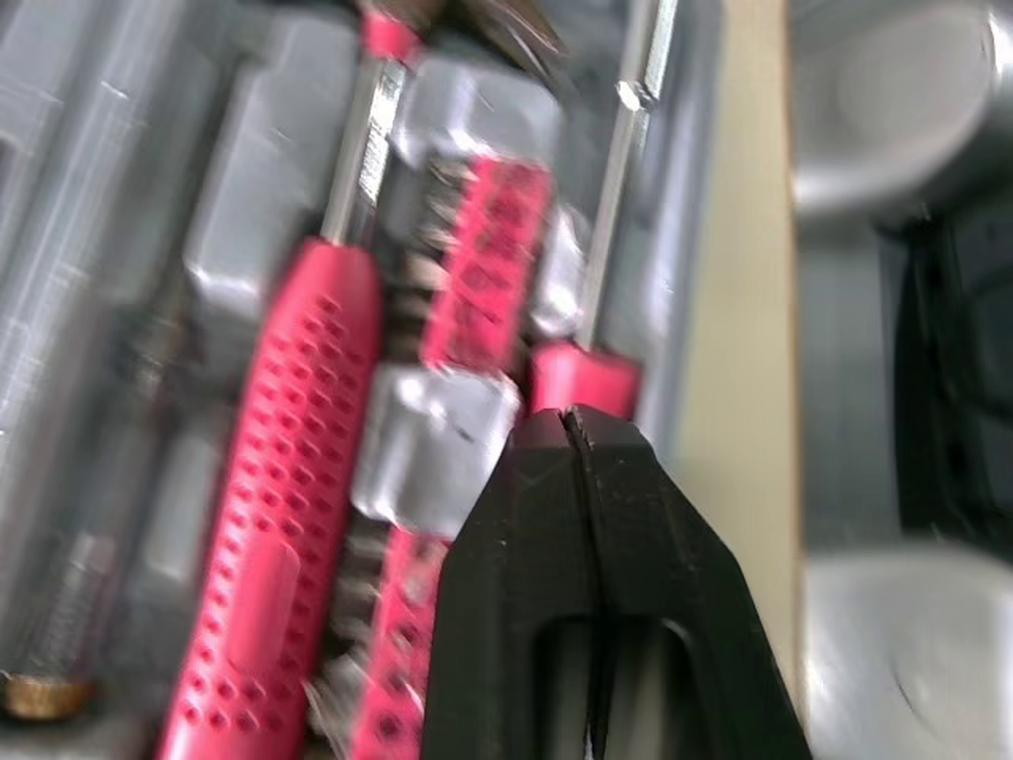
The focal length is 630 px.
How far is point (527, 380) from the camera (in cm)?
12.8
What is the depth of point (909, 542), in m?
0.268
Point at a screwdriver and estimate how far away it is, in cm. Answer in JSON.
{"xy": [572, 372], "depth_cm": 12.3}
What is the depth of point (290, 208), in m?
0.125
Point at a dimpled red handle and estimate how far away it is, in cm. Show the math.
Location: (241, 697)
Edges: (223, 495), (344, 523)
Size in pixels = √((344 - 223)² + (523 - 495)²) = 124 px
Real size ≈ 2.2 cm
Depth = focal length × real size / size in pixels = 630 × 2.2 / 124 = 11.2 cm
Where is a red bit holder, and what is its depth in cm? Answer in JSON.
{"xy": [472, 328], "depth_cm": 12.5}
